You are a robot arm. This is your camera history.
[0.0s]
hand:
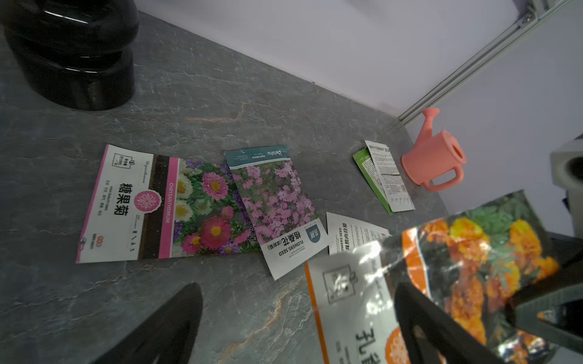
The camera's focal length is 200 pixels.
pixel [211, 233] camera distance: 23.7 centimetres
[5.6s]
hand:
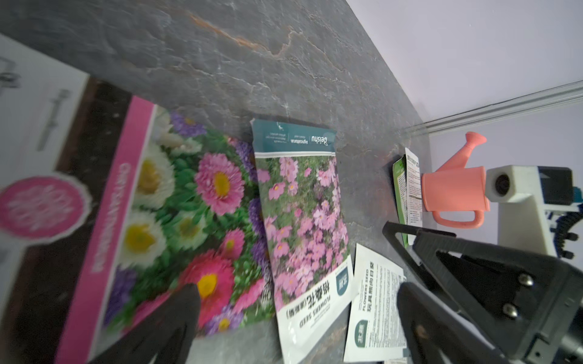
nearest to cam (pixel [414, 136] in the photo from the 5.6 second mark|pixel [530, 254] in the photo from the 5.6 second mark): pixel [530, 254] in the photo from the 5.6 second mark
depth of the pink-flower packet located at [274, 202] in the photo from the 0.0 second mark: 30.1 centimetres
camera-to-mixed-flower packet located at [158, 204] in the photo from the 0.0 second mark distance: 22.2 centimetres
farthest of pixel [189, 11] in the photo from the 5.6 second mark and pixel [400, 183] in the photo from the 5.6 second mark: pixel [400, 183] in the photo from the 5.6 second mark
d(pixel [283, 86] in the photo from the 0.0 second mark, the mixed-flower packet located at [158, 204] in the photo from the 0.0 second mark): 33.6 centimetres
